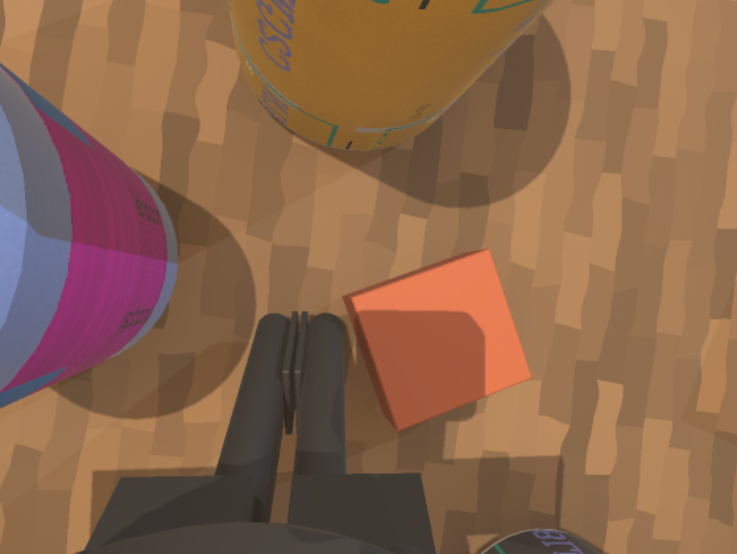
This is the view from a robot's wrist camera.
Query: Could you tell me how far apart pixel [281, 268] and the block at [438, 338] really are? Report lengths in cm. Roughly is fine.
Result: ~5 centimeters
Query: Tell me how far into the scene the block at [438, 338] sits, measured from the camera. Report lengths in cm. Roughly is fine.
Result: ~14 centimeters
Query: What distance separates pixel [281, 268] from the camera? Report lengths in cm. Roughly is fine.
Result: ~15 centimeters
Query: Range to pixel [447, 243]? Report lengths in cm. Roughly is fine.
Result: ~16 centimeters
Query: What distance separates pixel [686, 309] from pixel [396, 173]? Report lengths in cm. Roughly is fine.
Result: ~10 centimeters
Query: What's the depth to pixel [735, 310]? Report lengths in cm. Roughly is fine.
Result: ~17 centimeters
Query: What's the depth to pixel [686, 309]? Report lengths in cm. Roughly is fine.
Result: ~17 centimeters
